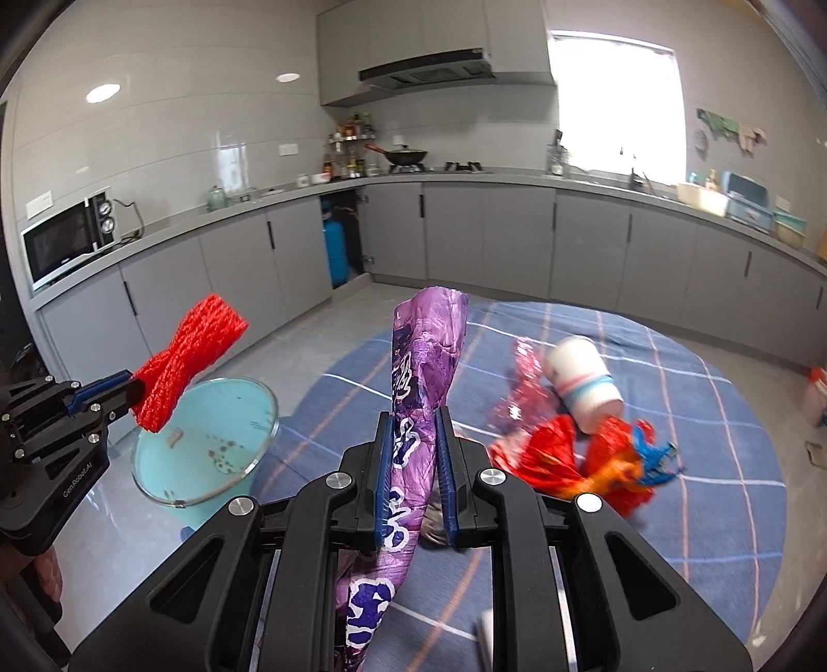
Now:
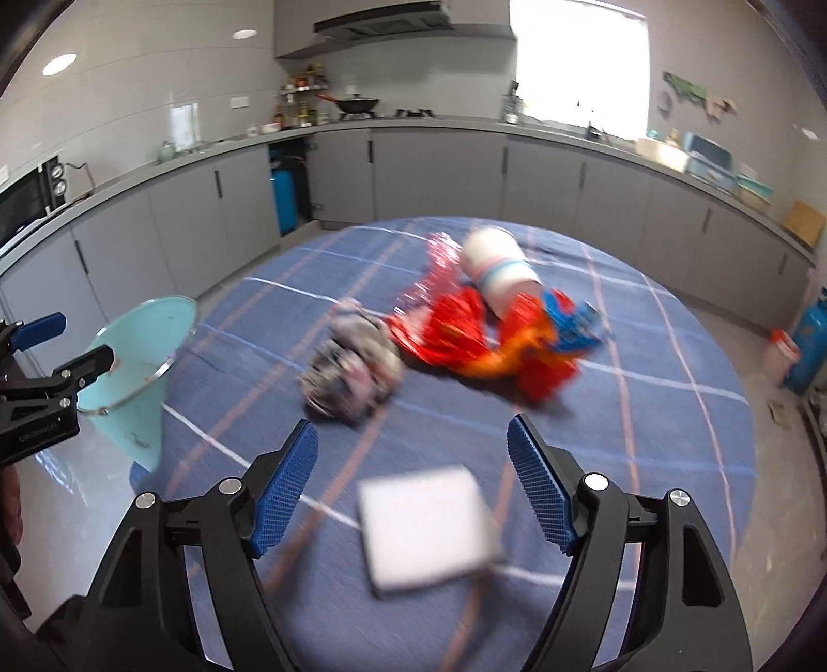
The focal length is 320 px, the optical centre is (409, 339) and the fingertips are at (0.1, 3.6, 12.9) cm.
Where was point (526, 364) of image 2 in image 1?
[612, 491]
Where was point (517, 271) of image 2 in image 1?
[603, 391]
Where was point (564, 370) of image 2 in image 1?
[643, 495]
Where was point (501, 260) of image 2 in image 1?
[589, 378]
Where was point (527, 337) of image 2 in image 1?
[615, 470]
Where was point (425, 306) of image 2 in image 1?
[520, 427]
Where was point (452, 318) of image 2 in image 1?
[549, 445]
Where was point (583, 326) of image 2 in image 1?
[665, 465]
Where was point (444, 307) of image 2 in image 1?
[541, 435]
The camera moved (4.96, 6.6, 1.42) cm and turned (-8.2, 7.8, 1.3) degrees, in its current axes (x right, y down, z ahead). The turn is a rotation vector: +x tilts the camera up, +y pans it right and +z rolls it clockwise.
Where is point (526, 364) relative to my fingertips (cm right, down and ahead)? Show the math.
In image 1: (612, 491)
Lens distortion: too large to triangulate
Estimated depth: about 20.6 cm
Right of the camera: about 7.9 cm
Down from the camera: about 1.7 cm
From the fingertips = (right, down, depth) - fingertips = (7.9, 1.7, 20.6) - (0.1, 3.6, 12.9) = (7.8, -1.9, 7.7) cm
If I closed now, would that point be between the fingertips? no
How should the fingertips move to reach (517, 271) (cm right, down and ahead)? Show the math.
In image 1: (603, 391)
Lens distortion: too large to triangulate
Estimated depth: about 26.9 cm
Right of the camera: about 9.6 cm
Down from the camera: about -6.1 cm
From the fingertips = (right, down, depth) - fingertips = (9.6, -6.1, 26.9) - (0.1, 3.6, 12.9) = (9.5, -9.7, 14.0) cm
If I closed now, would that point be between the fingertips? no
